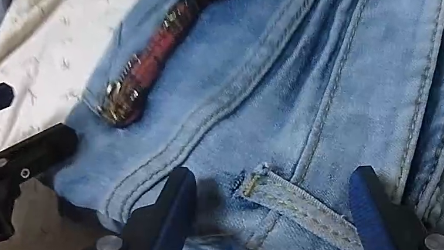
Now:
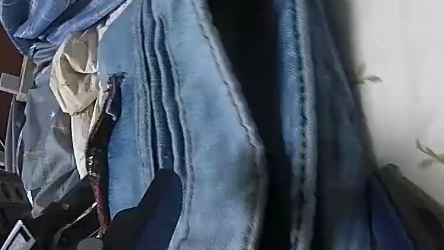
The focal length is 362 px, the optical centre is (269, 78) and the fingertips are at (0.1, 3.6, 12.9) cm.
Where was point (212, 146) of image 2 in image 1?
[375, 62]
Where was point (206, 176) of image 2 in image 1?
[356, 87]
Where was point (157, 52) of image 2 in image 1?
out of view
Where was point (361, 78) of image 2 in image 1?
out of view
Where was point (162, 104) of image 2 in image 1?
[334, 11]
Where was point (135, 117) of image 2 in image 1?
[282, 3]
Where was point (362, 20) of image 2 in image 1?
out of view
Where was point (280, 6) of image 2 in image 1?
out of view
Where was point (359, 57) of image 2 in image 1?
out of view
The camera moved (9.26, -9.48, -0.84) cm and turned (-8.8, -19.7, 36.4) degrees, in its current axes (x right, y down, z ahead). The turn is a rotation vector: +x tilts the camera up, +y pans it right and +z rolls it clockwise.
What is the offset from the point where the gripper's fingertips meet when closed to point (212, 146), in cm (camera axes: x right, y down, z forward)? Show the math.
Match in image 1: (375, 62)
Lens distortion: small
Corrected for the turn = (375, 62) rotated by (8.8, 19.7, -36.4) degrees = (471, -116)
Shift in y = -116 - 146 = -262 px
Pixels from centre = -116 - 78 = -194 px
Depth = (focal length × move down - pixels from centre × move ahead) / shift = (362 × (-9.48) - (-194) × (-0.84)) / (-262) = (-3431.76 - 162.96) / (-262) = -3594.72 / (-262) = 13.7 cm
Right of the camera = (x - centre x) × depth / focal length = (212 - 269) × 13.7 / 362 = -2.2 cm
Down from the camera = (y - centre y) × depth / focal length = (146 - 78) × 13.7 / 362 = 2.6 cm
Offset = (right, down, depth) - fingertips = (-2.2, 2.6, 13.7) - (0.1, 3.6, 12.9) = (-2.3, -1.0, 0.8) cm
Would the fingertips close on that exact spot? maybe
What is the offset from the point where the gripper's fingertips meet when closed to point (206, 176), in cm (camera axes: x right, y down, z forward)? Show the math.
Match in image 1: (356, 87)
Lens distortion: small
Corrected for the turn = (356, 87) rotated by (8.8, 19.7, -36.4) degrees = (467, -75)
Shift in x = 467 - 206 = 261 px
Pixels from centre = 467 - 269 = 198 px
Depth = (focal length × move right - pixels from centre × move ahead) / shift = (362 × 9.26 - 198 × (-0.84)) / 261 = (3352.12 - (-166.32)) / 261 = 3518.44 / 261 = 13.5 cm
Right of the camera ≈ -2.4 cm
Down from the camera ≈ 3.8 cm
Offset = (right, down, depth) - fingertips = (-2.4, 3.8, 13.5) - (0.1, 3.6, 12.9) = (-2.5, 0.2, 0.6) cm
Would the fingertips close on that exact spot? maybe
